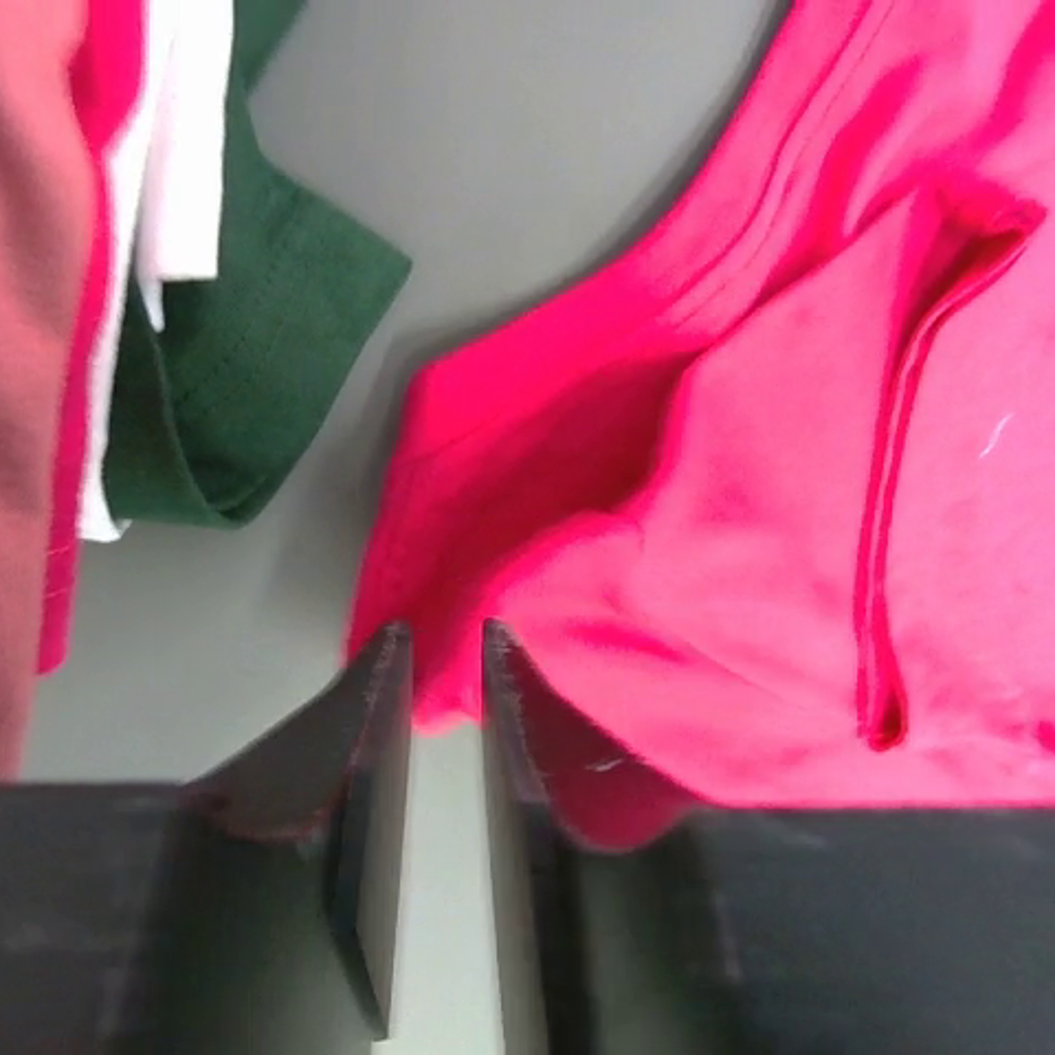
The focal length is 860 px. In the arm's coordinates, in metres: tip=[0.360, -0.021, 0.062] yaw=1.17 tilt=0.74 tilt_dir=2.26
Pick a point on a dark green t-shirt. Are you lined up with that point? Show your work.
Dark green t-shirt: pixel (240, 308)
Going straight down, the gripper lands at: (371, 577)
Gap right in the picture: about -0.026 m
Gap up in the picture: about 0.056 m
Picture right, in the arm's axes = (cos(yaw), sin(yaw)) = (cos(1.17), sin(1.17)) = (0.390, 0.921)
Picture up, in the arm's axes = (-sin(yaw), cos(yaw)) = (-0.921, 0.390)
Move = gap right * picture right + gap up * picture up = -0.026 * (0.390, 0.921) + 0.056 * (-0.921, 0.390) = (-0.062, -0.002) m
Target = tip + move = (0.360, -0.021) + (-0.062, -0.002) = (0.298, -0.023) m
Length of the move = sqrt((-0.062)^2 + (-0.002)^2) = 0.062 m
Lined up (within 0.02 m)? 0.062 >= 0.02, so no
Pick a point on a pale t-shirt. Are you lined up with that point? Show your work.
Pale t-shirt: pixel (174, 154)
Going straight down, the gripper lands at: (371, 577)
Gap right in the picture: about -0.038 m
Gap up in the picture: about 0.079 m
Picture right, in the arm's axes = (cos(yaw), sin(yaw)) = (cos(1.17), sin(1.17)) = (0.390, 0.921)
Picture up, in the arm's axes = (-sin(yaw), cos(yaw)) = (-0.921, 0.390)
Move = gap right * picture right + gap up * picture up = -0.038 * (0.390, 0.921) + 0.079 * (-0.921, 0.390) = (-0.088, -0.004) m
Target = tip + move = (0.360, -0.021) + (-0.088, -0.004) = (0.272, -0.025) m
Length of the move = sqrt((-0.088)^2 + (-0.004)^2) = 0.088 m
Lined up (within 0.02 m)? 0.088 >= 0.02, so no
